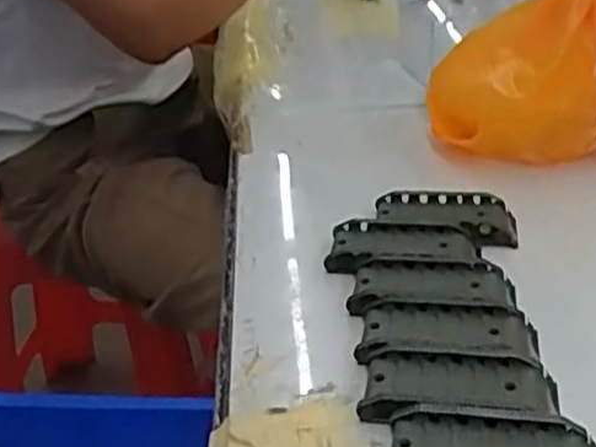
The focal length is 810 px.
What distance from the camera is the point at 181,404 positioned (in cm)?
75.1

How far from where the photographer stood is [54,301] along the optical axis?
1.482 meters

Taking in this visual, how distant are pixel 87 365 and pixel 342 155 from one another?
105.4 centimetres

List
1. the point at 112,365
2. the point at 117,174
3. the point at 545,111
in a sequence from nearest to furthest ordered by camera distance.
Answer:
the point at 545,111
the point at 117,174
the point at 112,365

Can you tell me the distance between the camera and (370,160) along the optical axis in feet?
2.242

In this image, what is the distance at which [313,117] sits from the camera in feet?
2.301

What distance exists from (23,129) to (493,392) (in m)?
0.739

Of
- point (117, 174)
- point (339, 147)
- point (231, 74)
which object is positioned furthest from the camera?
point (117, 174)

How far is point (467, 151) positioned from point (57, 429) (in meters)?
0.449

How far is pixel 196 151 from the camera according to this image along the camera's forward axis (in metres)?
1.084

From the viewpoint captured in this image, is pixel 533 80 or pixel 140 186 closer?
pixel 533 80

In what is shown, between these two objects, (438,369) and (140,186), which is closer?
(438,369)

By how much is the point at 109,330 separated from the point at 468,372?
1.234 meters

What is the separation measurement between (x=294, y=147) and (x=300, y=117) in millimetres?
59

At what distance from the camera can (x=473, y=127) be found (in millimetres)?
625

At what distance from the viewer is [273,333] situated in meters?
0.461

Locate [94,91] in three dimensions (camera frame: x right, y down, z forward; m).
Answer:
(-0.237, -0.154, 0.960)

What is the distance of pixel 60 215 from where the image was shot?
0.997 m

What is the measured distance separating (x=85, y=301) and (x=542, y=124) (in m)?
1.072

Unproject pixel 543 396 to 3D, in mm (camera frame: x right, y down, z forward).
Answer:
(121, 85, 392)

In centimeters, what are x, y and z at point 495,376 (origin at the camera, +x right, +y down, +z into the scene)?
(10.0, 7.7, 40.3)

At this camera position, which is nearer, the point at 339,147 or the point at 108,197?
the point at 339,147

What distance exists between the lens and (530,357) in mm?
418
